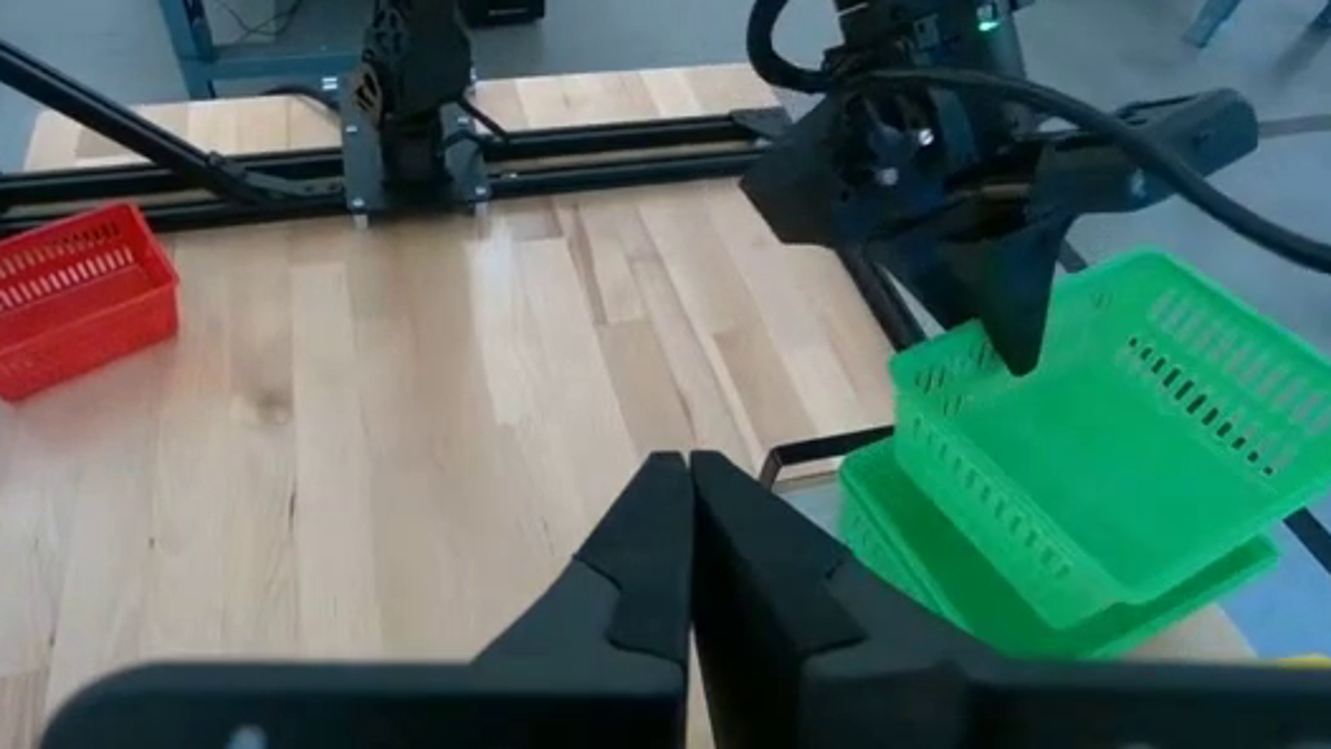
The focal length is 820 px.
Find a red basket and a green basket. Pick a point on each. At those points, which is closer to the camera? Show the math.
Red basket: pixel (46, 302), depth ≈ 63.5 cm
Green basket: pixel (1109, 464), depth ≈ 33.9 cm
Comparison: 33.9 < 63.5
Closer: green basket
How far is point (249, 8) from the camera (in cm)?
231.7
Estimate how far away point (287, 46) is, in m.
2.206
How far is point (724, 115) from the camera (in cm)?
85.3
